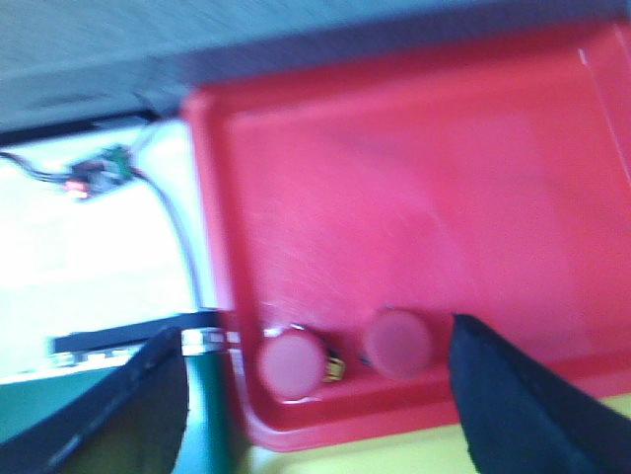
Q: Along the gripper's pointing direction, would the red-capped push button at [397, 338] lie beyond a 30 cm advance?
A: No.
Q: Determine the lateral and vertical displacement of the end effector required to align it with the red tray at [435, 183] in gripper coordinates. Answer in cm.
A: right: 8.6; down: 2.6
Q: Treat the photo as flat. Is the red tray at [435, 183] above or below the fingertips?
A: Above.
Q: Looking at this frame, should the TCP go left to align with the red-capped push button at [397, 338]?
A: No.
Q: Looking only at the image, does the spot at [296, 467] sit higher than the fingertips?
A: No.
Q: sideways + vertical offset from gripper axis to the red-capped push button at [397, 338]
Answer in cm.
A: right: 4.2; down: 7.7
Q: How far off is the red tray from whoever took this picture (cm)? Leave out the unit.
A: 35.8
